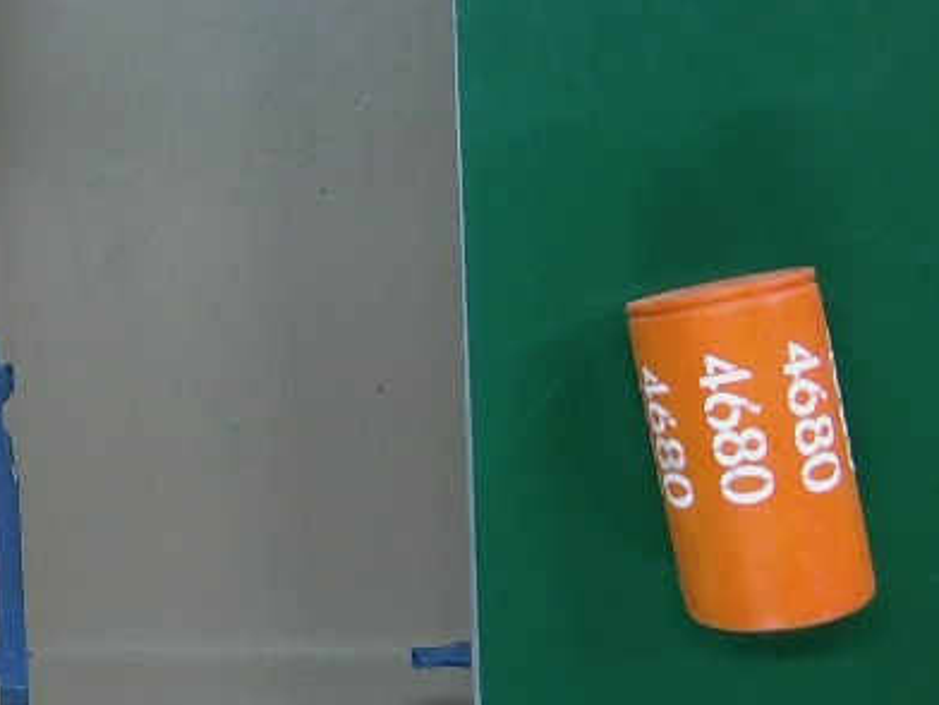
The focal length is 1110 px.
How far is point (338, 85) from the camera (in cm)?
36.1
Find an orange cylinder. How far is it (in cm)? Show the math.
Location: (736, 358)
Edges: (719, 281), (785, 629)
Apparent span = √((785 - 719)² + (629 - 281)²) = 354 px
Real span ≈ 8.7 cm
Depth = focal length × real span / apparent span = 1110 × 8.7 / 354 = 27.3 cm
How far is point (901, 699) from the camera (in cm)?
29.3
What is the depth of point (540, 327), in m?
0.29
